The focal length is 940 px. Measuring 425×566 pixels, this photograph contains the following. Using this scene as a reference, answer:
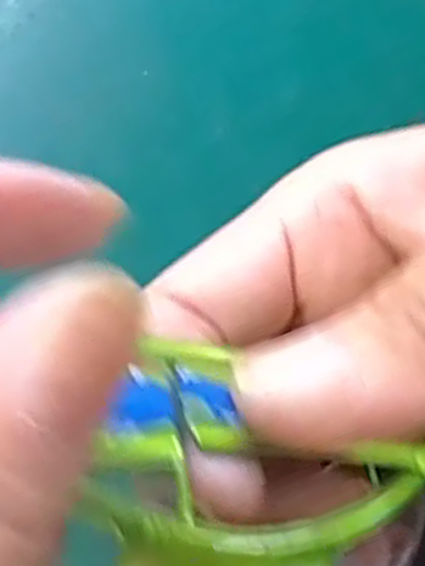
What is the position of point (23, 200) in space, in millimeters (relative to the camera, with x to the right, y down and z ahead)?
(-25, -11, 124)

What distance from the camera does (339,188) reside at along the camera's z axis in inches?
6.31

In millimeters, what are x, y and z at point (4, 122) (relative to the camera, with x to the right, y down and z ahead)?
(-63, -49, 278)

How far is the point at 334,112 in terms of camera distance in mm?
282

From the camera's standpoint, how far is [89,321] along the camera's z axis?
0.353 ft

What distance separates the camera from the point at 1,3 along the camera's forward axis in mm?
286

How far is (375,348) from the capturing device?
135 mm

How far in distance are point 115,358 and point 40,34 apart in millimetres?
199

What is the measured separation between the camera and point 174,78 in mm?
284

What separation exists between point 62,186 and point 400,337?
5.2 centimetres

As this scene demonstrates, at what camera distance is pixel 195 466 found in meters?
0.130

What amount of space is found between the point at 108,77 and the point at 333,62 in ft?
0.227

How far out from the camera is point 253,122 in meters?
0.282

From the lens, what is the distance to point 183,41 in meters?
0.286

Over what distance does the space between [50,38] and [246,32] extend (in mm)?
61

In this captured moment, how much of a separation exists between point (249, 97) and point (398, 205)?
13.3cm

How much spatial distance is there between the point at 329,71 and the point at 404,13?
3.1cm

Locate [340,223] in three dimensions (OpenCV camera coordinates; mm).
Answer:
(22, -10, 160)
